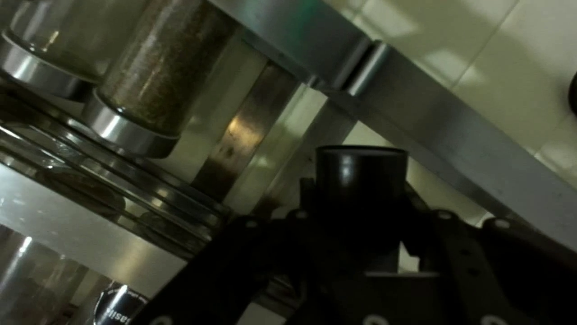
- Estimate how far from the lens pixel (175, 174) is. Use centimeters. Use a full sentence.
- The z-distance from the camera to pixel (175, 174) is 23.0 centimeters.
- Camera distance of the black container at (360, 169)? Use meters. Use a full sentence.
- From where the picture was taken, the black container at (360, 169) is about 0.130 meters away.
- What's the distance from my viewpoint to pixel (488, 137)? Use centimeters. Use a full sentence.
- Measured from the camera, pixel (488, 137) is 14.8 centimeters away.
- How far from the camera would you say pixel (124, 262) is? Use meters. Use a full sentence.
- From the lens, pixel (124, 262) is about 0.152 meters away.
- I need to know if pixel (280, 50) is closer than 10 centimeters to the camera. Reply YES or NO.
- NO.
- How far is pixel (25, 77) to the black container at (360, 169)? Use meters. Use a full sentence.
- A string stretched from pixel (25, 77) to the black container at (360, 169) would measure 0.159 meters.
